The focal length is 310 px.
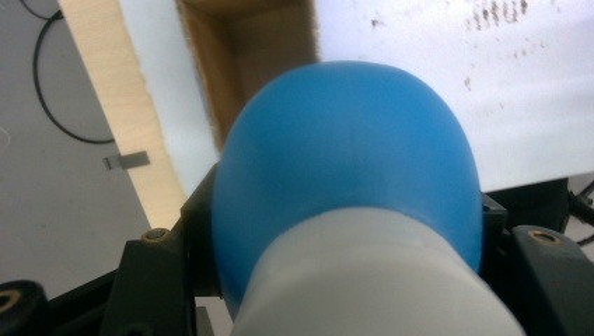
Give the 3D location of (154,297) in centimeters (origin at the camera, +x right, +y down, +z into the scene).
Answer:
(-2.9, 2.6, 6.2)

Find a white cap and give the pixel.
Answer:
(371, 279)

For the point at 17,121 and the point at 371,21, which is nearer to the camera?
the point at 371,21

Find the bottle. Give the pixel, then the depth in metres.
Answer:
(350, 161), 0.076 metres

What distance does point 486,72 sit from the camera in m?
0.39

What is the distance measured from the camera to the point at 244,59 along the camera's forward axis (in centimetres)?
38.6

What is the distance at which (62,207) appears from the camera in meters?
1.20

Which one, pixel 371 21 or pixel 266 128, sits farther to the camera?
pixel 371 21

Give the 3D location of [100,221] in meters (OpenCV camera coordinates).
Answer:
(-0.795, 0.216, 1.218)

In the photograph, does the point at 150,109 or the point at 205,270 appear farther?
the point at 150,109

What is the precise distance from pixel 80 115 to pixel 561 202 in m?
1.38

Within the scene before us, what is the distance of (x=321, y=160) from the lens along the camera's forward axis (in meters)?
0.08

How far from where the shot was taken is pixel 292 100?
0.08 metres

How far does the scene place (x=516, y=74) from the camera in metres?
0.39

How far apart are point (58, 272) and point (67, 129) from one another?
0.66 m

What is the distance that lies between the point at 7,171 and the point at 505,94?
1566 mm

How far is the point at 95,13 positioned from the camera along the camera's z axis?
0.39 meters

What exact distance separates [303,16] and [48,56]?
1096 millimetres

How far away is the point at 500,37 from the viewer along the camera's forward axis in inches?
14.85
